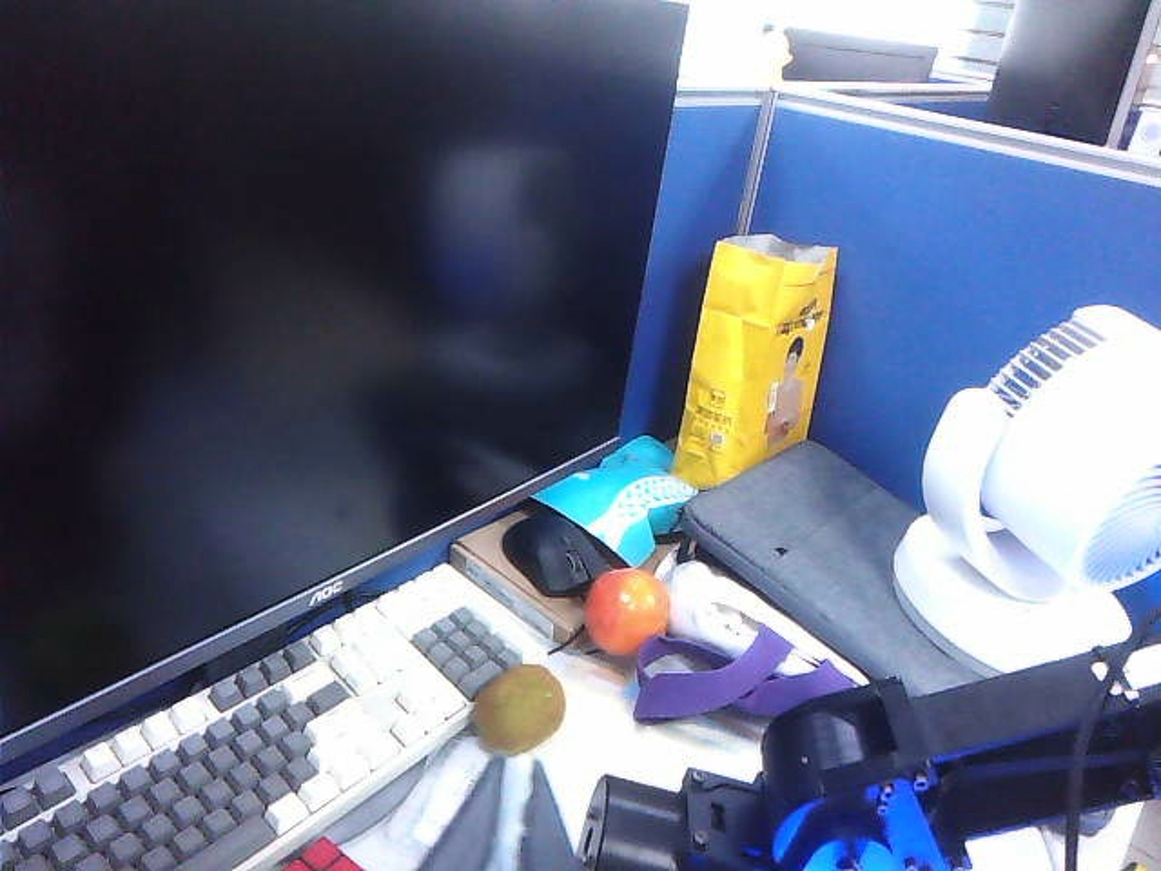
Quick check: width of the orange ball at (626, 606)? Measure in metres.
0.071
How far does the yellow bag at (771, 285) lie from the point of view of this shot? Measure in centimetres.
83.8
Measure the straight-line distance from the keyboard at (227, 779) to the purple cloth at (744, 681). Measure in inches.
14.8
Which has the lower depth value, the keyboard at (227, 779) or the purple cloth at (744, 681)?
keyboard
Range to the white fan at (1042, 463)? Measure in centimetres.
63.7
